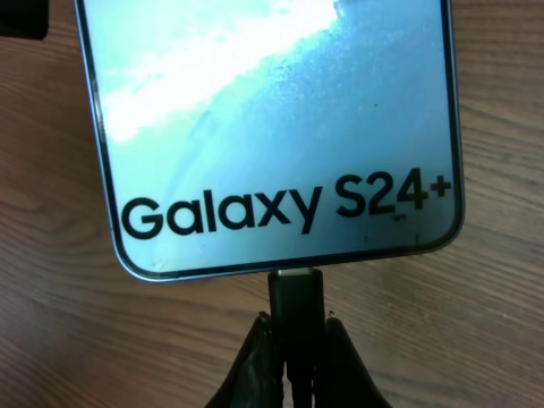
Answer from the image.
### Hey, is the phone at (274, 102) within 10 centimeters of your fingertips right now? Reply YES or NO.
YES

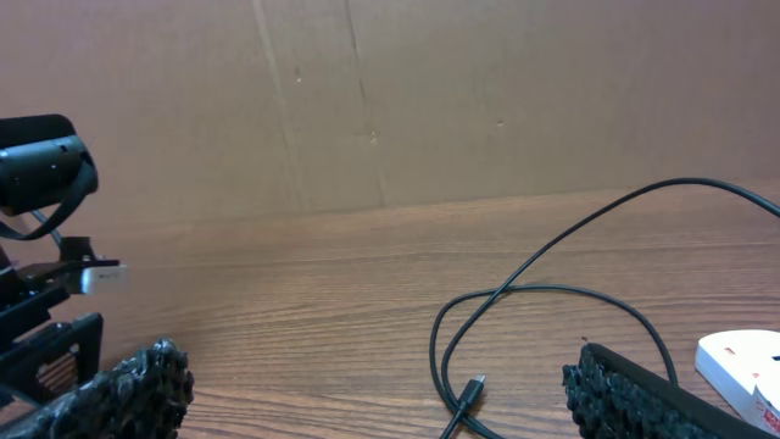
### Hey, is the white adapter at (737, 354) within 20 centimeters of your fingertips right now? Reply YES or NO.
NO

